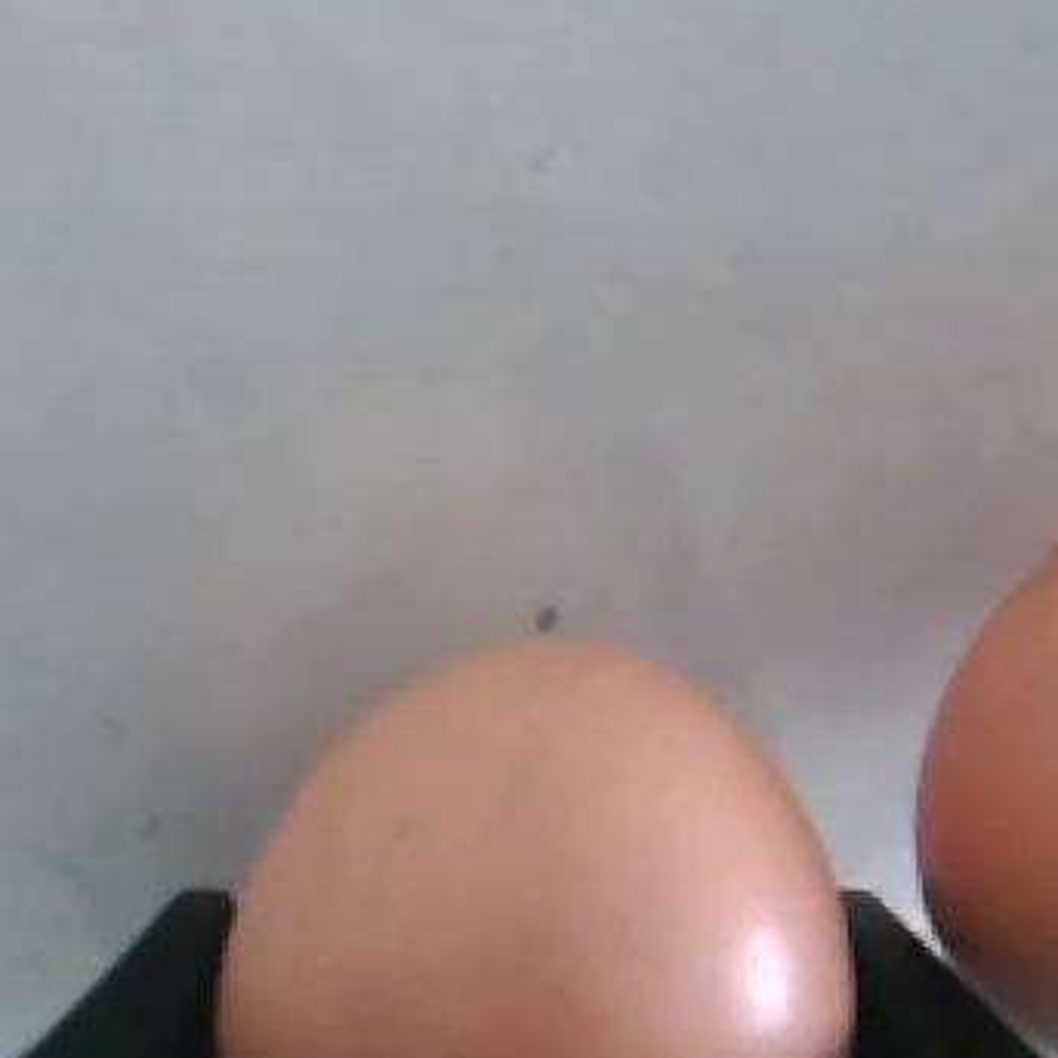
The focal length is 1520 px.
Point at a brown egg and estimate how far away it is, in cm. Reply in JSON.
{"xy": [535, 1000], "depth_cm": 8.6}
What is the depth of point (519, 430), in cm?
11.2
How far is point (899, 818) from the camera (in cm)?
13.7
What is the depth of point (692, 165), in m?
0.106
